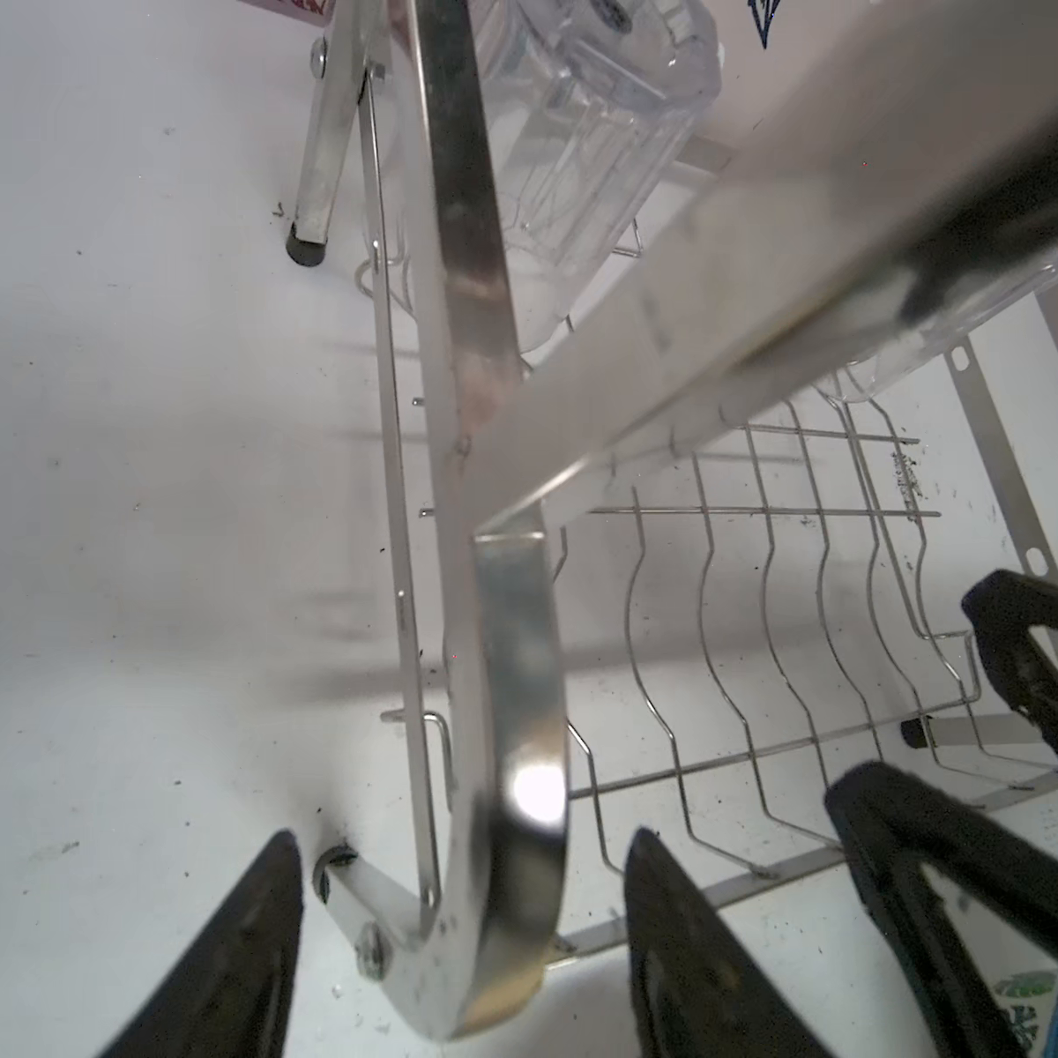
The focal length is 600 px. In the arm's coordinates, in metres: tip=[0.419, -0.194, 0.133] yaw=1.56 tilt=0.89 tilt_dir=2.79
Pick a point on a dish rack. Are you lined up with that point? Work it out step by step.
Dish rack: pixel (508, 731)
Going straight down, the gripper lands at: (455, 860)
Error right in the picture ≈ -0.006 m (as if seen from straight overhead; perspective puts the point's pixel right of the landing spot)
Error up in the picture ≈ 0.017 m
Picture right, in the arm's axes = (cos(yaw), sin(yaw)) = (cos(1.56), sin(1.56)) = (0.011, 1.000)
Picture up, in the arm's axes = (-sin(yaw), cos(yaw)) = (-1.000, 0.011)
Move = error right * picture right + error up * picture up = -0.006 * (0.011, 1.000) + 0.017 * (-1.000, 0.011) = (-0.017, -0.006) m
New position = tip + move = (0.419, -0.194) + (-0.017, -0.006) = (0.402, -0.200) m
Length of the move = sqrt((-0.017)^2 + (-0.006)^2) = 0.018 m
Lined up (within 0.02 m)? 0.018 < 0.02, so yes
